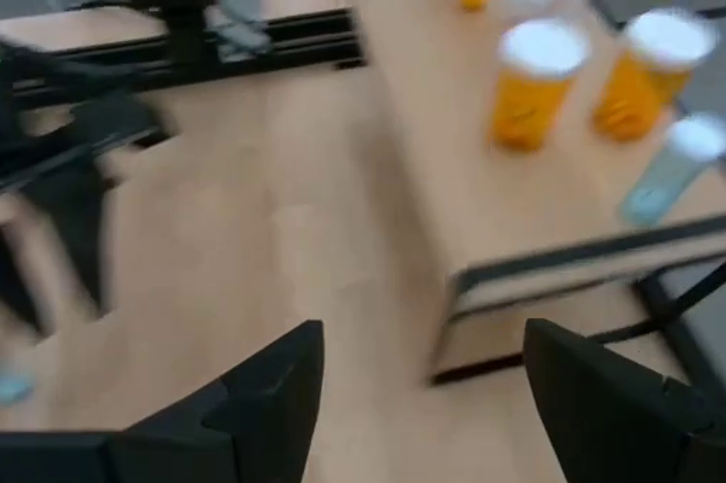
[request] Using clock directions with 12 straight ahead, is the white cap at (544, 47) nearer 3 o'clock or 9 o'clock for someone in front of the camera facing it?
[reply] 9 o'clock
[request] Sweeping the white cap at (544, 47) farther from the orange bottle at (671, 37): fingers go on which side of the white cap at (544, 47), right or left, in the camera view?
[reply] right
